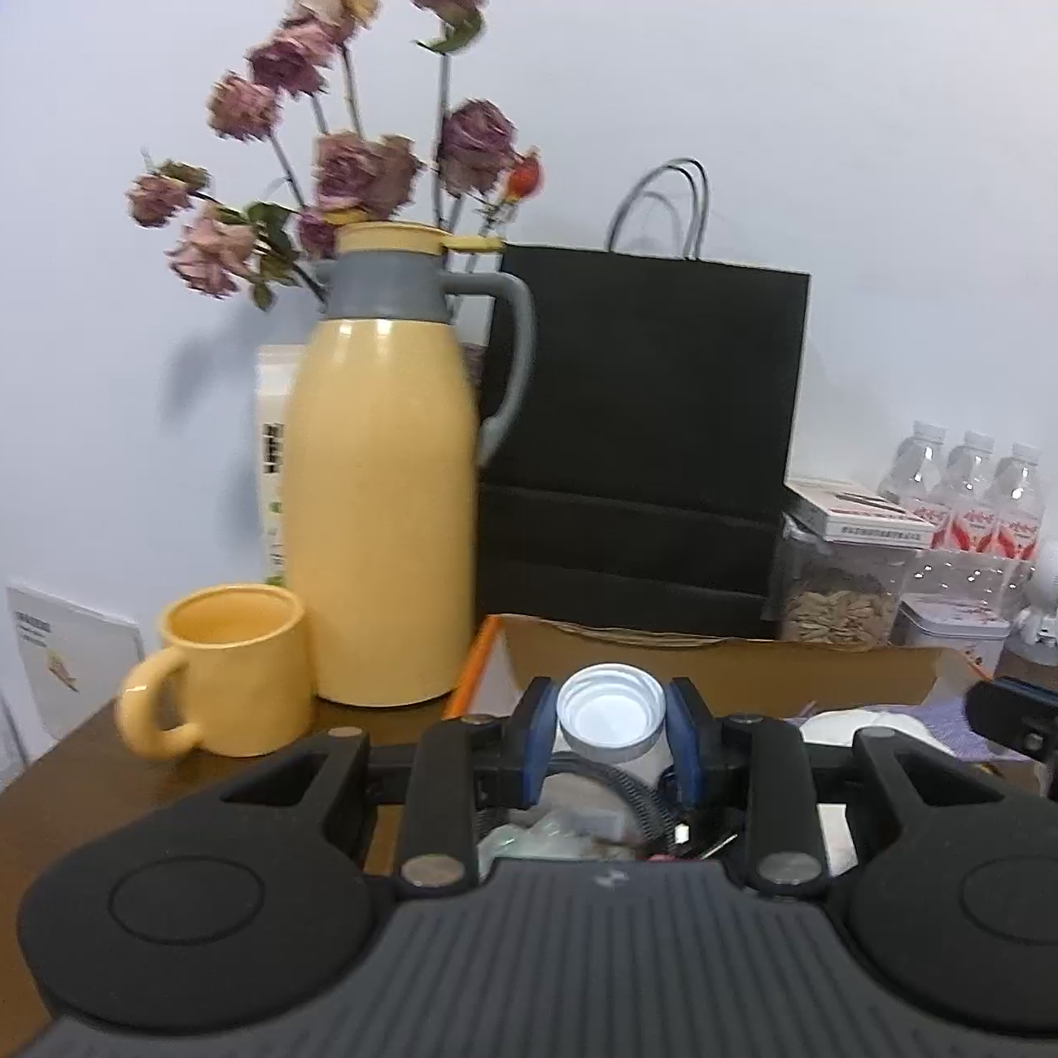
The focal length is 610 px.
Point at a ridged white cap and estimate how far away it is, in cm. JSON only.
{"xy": [611, 710], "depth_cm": 14.2}
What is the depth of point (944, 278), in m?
0.512
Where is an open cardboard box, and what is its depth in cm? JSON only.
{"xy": [723, 668], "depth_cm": 38.5}
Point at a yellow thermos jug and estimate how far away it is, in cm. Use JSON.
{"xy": [382, 505], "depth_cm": 34.3}
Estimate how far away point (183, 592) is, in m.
0.658
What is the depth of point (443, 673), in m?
0.393
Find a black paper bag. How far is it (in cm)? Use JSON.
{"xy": [642, 440], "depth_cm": 47.1}
